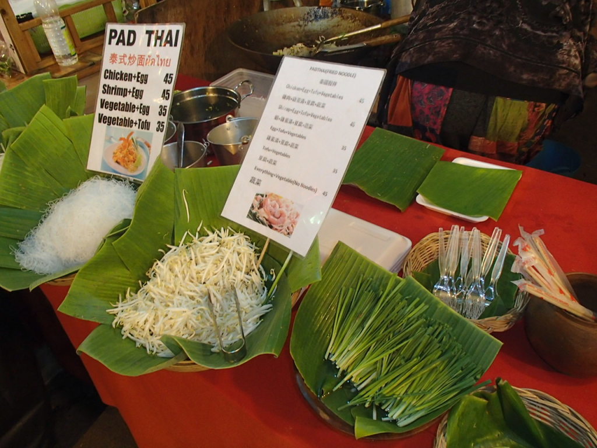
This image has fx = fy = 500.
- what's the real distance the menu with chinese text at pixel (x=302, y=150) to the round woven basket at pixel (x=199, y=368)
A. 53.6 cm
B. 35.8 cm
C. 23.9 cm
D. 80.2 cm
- B.
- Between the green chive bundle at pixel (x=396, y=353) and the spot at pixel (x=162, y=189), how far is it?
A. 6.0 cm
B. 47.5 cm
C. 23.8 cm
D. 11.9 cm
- B.
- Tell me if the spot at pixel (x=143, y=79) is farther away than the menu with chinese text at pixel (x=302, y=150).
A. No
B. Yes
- B.
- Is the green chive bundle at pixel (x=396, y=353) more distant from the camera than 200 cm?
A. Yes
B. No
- B.
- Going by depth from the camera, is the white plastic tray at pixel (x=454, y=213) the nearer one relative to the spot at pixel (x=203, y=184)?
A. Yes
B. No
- B.
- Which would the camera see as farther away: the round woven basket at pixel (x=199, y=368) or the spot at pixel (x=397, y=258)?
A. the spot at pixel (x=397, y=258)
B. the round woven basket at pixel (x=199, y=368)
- A.
